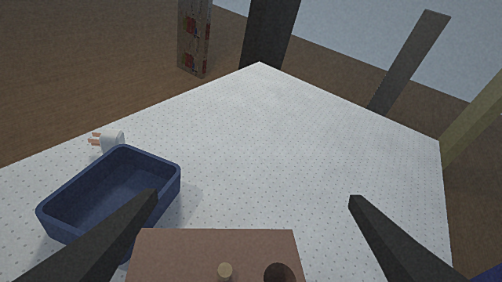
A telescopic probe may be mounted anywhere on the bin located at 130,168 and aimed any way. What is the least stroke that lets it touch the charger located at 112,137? roughly 0.01 metres
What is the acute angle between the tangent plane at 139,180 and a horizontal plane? roughly 0 deg
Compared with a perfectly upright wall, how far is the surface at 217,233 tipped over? roughly 90 deg
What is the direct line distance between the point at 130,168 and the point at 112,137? roughly 0.05 metres
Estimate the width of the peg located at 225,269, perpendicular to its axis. roughly 0.01 metres
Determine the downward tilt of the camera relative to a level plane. roughly 38 deg
